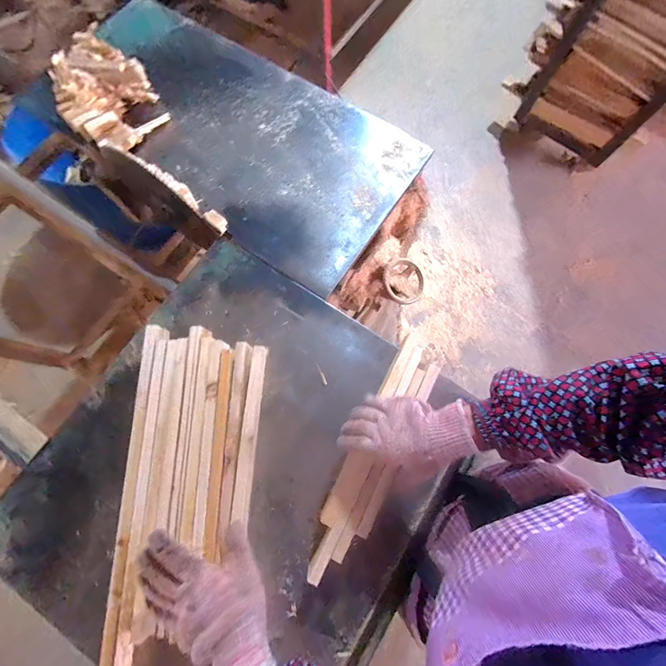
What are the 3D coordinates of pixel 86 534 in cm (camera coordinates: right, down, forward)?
(-37.6, 30.8, 48.0)

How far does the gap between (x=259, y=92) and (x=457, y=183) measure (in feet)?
3.60

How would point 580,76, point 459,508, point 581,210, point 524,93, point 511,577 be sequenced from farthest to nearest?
point 581,210
point 524,93
point 580,76
point 459,508
point 511,577

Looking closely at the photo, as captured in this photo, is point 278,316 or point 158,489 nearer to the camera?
point 158,489

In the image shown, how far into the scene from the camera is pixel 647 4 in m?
0.97

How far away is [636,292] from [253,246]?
1.85 m

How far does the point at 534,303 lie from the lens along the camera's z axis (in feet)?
4.54

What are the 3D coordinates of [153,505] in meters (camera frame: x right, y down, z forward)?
(-0.253, 0.242, 0.443)

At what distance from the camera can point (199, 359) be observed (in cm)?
50.2

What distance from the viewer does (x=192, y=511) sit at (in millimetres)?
445

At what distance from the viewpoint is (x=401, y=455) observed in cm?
38.5

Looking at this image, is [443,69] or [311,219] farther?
[443,69]

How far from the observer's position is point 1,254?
1363mm

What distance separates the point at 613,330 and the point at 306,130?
1795mm

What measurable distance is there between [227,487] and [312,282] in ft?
1.19

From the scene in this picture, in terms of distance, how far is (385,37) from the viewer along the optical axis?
155.4cm

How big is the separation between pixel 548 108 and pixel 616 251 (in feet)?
2.37

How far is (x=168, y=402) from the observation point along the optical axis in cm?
48.0

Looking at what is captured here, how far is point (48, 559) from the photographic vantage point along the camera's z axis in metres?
0.46

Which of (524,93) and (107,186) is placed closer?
(107,186)

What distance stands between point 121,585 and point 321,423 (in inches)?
13.36

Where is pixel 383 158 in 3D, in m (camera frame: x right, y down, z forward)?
(0.103, -0.356, 0.641)

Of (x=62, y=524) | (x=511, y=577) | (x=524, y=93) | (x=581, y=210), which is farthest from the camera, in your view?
(x=581, y=210)
